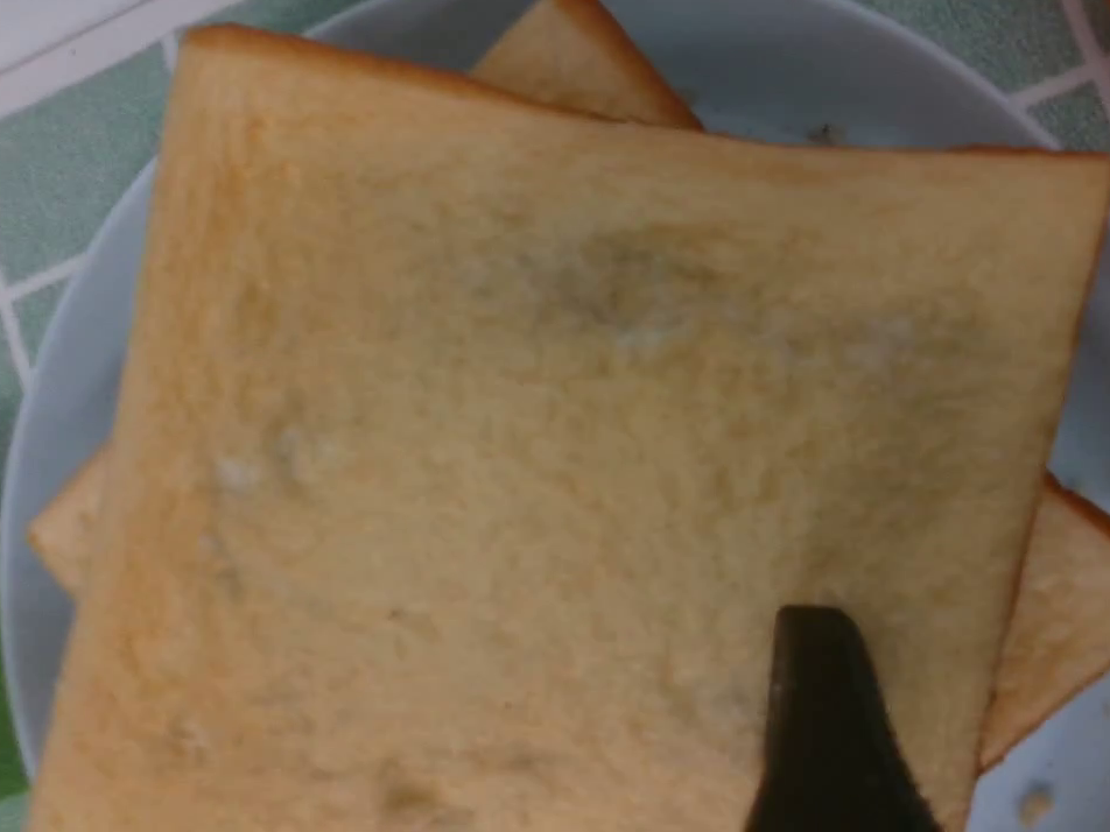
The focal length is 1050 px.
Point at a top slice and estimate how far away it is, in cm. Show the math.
Location: (570, 458)
Edges: (114, 428), (1052, 439)
Span in the image = √((1052 − 114)² + (439 − 428)²) = 938 px
Physical span ≈ 10.7 cm
Distance from the camera = focal length × physical span ÷ span in the image = 1050 × 10.7 ÷ 938 = 12.0 cm
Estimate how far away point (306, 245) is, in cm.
12.3
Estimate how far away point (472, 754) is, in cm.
11.9
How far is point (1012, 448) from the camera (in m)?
0.110
